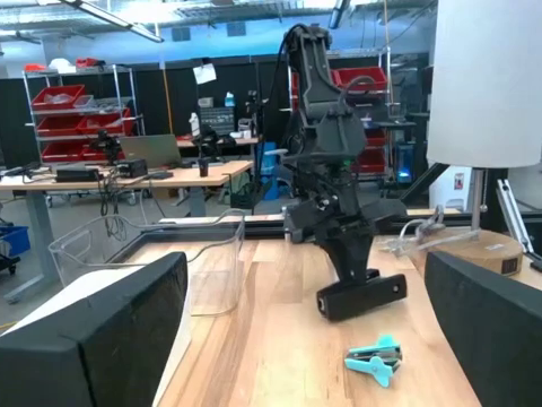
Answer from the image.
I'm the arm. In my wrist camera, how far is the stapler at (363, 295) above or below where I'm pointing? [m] I'd say 0.216m down.
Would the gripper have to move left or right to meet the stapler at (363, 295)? Should be right.
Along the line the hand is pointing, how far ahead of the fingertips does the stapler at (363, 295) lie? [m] 0.313m ahead.
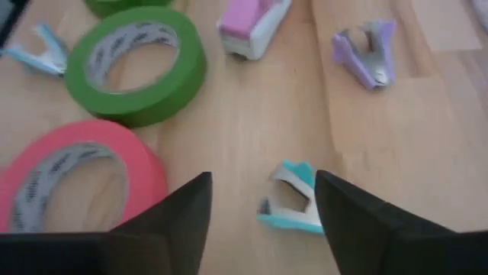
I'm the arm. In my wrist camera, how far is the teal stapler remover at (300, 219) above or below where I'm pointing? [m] I'd say 0.044m down.
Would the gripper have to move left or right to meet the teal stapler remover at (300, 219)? Should be right.
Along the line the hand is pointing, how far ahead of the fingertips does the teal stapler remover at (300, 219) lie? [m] 0.029m ahead.
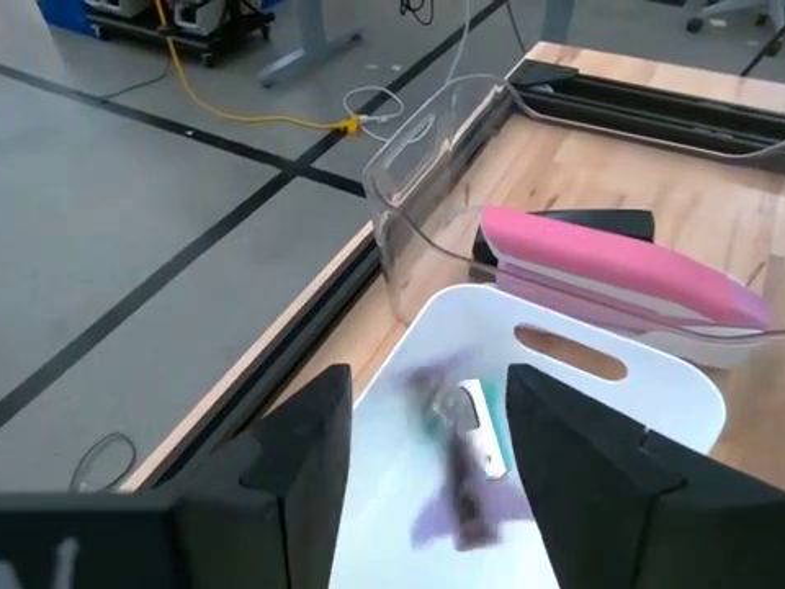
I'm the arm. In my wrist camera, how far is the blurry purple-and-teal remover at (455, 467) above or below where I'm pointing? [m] I'd say 0.127m down.
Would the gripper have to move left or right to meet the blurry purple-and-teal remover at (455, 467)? Should be right.
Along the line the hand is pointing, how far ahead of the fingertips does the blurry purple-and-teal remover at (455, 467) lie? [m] 0.141m ahead.
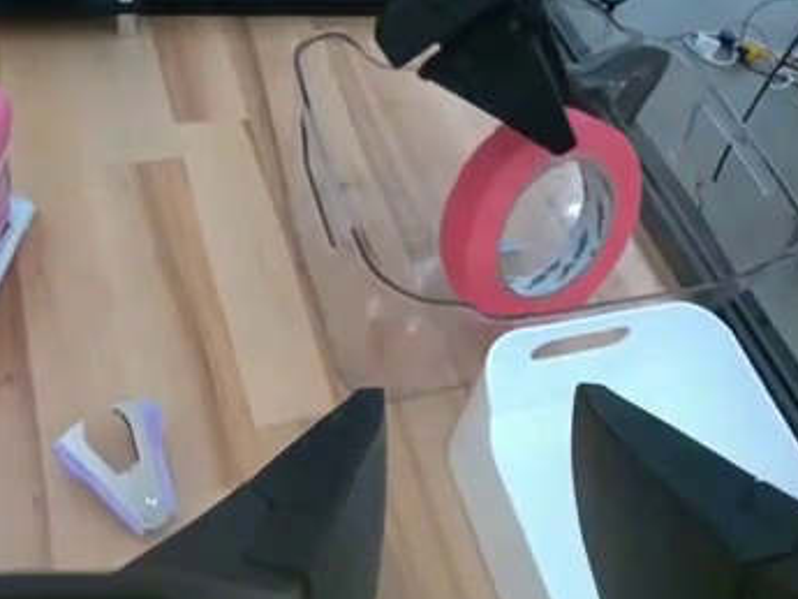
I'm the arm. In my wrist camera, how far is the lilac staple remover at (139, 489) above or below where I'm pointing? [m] I'd say 0.134m down.
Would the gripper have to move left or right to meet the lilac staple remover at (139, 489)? Should be left.
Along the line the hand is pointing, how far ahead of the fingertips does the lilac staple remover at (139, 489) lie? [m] 0.170m ahead.
